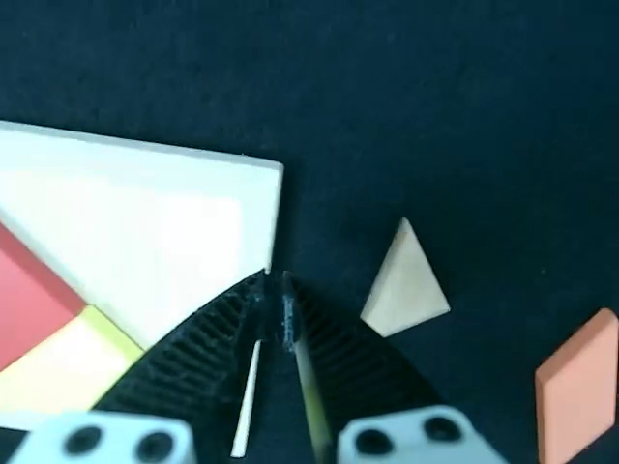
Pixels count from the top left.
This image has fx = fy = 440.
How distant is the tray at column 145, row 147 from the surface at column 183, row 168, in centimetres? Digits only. 1.3
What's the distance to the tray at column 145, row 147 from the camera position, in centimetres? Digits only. 13.5
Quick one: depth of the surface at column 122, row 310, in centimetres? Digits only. 15.9
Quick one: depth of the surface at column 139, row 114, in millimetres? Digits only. 132
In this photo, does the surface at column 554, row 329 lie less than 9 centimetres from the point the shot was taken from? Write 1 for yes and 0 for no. 0
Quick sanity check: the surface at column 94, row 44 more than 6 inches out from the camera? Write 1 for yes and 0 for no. 0
